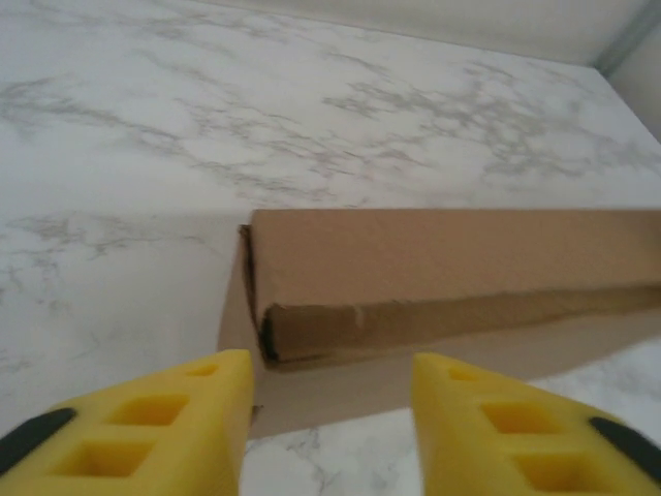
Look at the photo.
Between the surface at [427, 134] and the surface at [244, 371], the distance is 43.5 centimetres.
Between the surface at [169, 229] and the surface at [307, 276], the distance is 21.7 centimetres.
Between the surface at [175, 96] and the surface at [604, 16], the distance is 71.5 centimetres.
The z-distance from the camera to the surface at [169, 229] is 31.1 centimetres.
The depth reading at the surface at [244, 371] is 8.5 centimetres.
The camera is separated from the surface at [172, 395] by 7.0 centimetres.
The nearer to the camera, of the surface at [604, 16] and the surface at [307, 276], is the surface at [307, 276].
